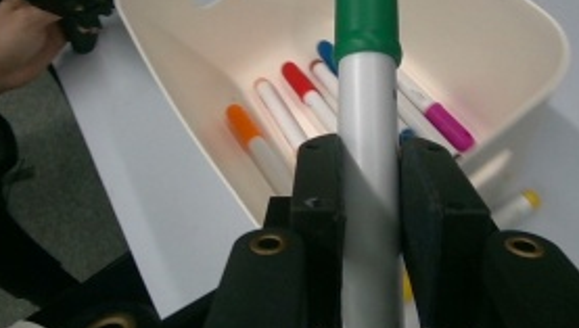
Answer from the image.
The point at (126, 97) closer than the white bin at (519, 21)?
Nope.
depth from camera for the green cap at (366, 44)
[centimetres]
10.8 cm.
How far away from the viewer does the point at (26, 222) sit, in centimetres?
133.3 cm.
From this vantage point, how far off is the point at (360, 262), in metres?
0.089 m.
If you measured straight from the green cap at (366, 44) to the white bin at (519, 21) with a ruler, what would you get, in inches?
6.8 in.
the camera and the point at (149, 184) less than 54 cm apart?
Yep.
